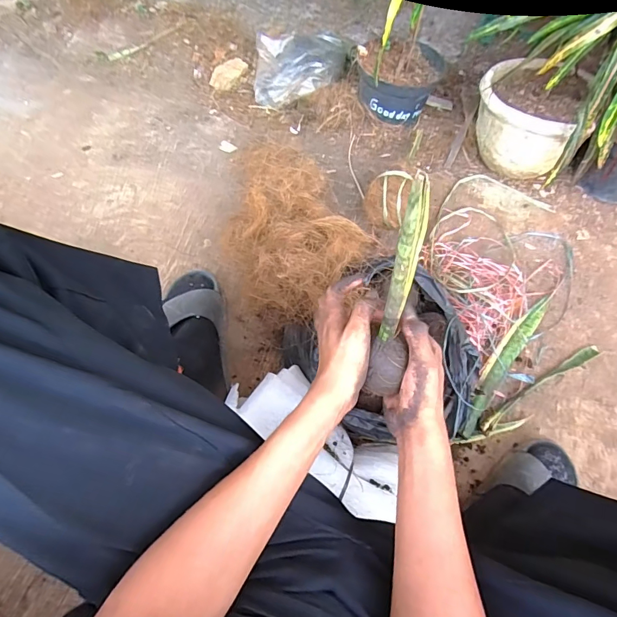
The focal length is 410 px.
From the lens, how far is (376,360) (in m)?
0.381

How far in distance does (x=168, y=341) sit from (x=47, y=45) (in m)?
1.115

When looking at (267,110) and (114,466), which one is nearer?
(114,466)

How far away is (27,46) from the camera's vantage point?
111.8cm

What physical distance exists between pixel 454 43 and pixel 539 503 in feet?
3.566

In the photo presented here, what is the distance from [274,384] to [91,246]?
1.575 ft

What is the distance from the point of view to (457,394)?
53.8cm

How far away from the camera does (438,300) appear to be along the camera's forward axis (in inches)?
23.87

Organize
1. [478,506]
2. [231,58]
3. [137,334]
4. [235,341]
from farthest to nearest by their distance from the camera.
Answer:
1. [231,58]
2. [235,341]
3. [478,506]
4. [137,334]

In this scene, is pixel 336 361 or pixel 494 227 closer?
pixel 336 361

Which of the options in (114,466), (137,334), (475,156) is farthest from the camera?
(475,156)

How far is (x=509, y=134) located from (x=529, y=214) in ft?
0.525

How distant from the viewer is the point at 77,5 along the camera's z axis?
46.94 inches

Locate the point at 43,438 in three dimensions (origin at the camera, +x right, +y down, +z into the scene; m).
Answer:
(-0.166, 0.082, 0.256)

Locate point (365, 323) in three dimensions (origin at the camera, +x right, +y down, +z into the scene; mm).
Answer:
(52, 14, 372)

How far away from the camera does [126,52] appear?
106.9 centimetres

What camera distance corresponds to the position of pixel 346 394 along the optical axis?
0.368 m

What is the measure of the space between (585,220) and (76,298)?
89.5 cm

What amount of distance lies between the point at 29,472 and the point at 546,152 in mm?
862

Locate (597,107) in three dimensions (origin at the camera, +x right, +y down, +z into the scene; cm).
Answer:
(45.6, -31.7, 64.5)

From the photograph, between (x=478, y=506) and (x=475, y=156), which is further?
(x=475, y=156)

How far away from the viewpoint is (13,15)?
3.887 feet

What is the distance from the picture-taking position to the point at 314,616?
0.307 m
